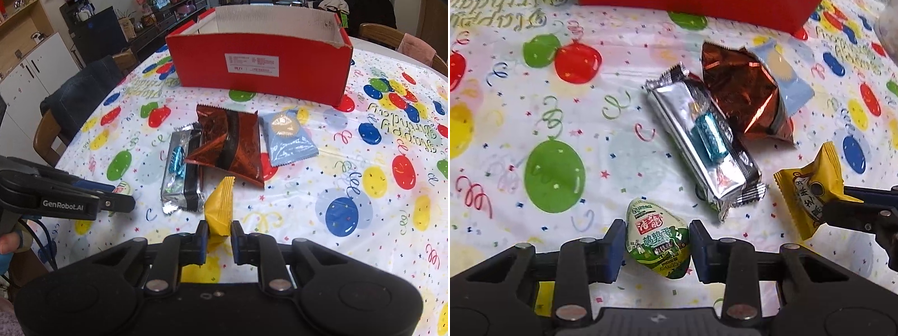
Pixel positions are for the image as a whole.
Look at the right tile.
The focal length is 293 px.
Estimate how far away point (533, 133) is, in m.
0.203
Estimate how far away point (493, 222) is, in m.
0.170
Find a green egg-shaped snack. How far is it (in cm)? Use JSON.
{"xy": [658, 242], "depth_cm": 14.4}
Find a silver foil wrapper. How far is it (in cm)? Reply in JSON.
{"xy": [699, 139], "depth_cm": 20.6}
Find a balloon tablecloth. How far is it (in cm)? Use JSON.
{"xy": [504, 130], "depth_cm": 19.8}
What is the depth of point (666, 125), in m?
0.217
